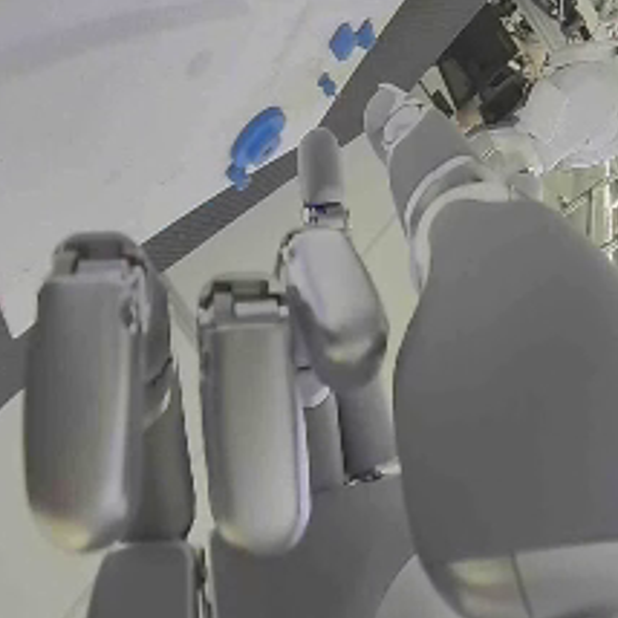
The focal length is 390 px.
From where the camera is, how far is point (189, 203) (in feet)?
1.21

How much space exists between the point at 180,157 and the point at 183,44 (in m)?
0.10

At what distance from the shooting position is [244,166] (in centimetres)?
36.5

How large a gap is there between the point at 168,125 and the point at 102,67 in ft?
0.26

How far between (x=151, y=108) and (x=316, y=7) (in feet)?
0.42

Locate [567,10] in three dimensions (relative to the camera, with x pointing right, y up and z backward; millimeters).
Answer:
(492, 475, -547)

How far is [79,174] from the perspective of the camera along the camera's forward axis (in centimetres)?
20.6

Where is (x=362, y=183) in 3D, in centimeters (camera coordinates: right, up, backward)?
(17.3, 33.4, -125.7)

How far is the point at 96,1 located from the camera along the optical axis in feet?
0.43

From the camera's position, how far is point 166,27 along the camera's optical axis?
0.558 ft

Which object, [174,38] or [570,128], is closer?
[174,38]

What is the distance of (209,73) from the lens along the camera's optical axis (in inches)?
8.99

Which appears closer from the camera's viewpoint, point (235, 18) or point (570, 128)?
point (235, 18)

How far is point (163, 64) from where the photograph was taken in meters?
0.19

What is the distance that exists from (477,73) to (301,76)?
1.60 meters

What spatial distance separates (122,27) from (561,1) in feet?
2.58

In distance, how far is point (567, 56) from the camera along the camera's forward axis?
0.31 meters

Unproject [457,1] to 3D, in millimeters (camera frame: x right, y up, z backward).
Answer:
(199, 355, -452)

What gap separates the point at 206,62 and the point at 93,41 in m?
0.08

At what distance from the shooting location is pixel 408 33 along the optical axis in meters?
0.44
